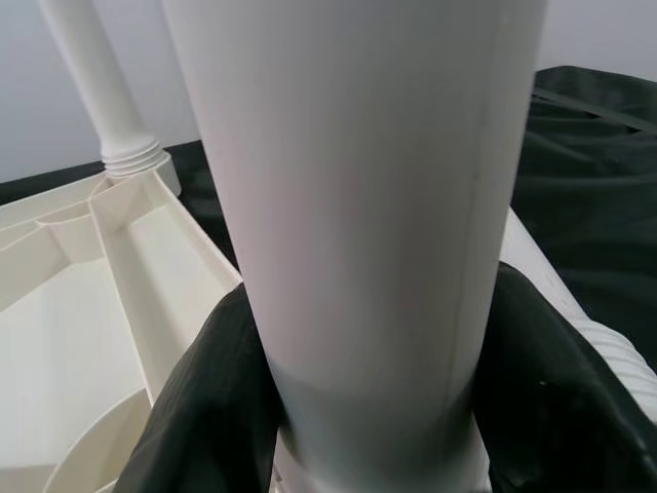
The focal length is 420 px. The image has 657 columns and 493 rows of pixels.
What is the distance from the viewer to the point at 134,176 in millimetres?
353

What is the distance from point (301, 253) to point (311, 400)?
0.024 metres

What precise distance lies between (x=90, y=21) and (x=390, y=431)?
15.59 inches

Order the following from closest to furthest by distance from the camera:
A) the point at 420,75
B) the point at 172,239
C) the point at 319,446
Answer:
the point at 420,75
the point at 319,446
the point at 172,239

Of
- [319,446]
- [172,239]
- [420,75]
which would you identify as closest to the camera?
[420,75]

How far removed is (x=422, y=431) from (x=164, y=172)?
0.368 meters

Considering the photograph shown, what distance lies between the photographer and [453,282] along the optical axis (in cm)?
5.4

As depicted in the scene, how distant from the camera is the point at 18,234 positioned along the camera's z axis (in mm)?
315

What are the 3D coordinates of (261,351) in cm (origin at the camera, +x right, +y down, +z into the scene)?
(-1.1, 1.7, 6.5)

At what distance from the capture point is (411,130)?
0.158ft

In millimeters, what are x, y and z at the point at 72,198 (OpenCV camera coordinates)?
(-212, -36, 342)

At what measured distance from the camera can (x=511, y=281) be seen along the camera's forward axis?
69mm

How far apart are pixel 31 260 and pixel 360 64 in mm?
346

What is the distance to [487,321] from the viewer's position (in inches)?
2.55

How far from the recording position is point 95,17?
1.107 ft

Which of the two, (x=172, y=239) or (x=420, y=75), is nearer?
(x=420, y=75)

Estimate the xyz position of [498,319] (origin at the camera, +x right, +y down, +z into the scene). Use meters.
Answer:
(0.026, 0.012, 0.063)

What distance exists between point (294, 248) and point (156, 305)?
0.228m

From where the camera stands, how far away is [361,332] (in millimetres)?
54

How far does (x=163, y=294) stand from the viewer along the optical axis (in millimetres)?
265

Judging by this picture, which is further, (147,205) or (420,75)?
(147,205)

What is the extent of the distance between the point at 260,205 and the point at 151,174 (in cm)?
34.5

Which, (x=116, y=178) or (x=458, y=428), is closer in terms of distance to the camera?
(x=458, y=428)
